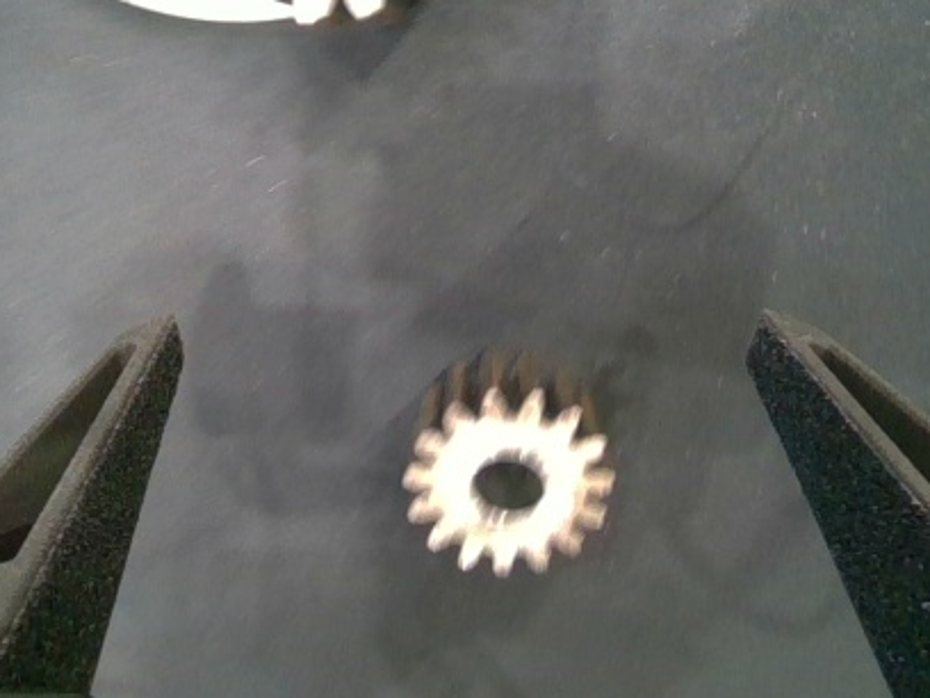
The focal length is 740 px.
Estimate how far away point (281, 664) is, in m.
0.209
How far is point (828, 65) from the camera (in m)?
0.137
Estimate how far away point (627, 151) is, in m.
0.147
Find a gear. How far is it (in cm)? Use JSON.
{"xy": [532, 445], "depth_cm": 14.6}
